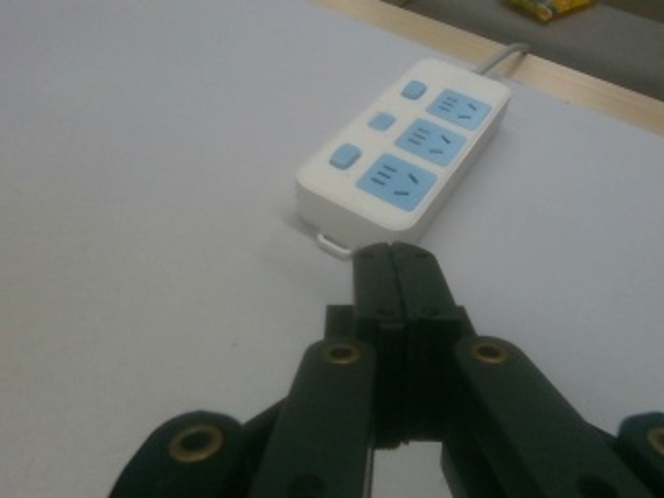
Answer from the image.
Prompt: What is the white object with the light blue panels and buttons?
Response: It is a power strip with three outlets.

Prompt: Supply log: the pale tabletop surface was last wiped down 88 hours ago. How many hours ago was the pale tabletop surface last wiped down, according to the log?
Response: It was last wiped down 88 hours ago.

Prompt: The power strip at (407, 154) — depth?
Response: 0.255m

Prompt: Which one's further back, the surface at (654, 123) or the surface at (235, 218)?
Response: the surface at (654, 123)

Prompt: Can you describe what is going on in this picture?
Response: A black gripper with its jaws closed reaches over a pale surface towards a white and blue power strip. The surface has a light wood-coloured edge, and beyond it there is a grey area with part of a yellow item showing at the top.

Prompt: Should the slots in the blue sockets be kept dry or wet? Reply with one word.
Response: Dry

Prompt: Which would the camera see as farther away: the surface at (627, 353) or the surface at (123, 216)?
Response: the surface at (123, 216)

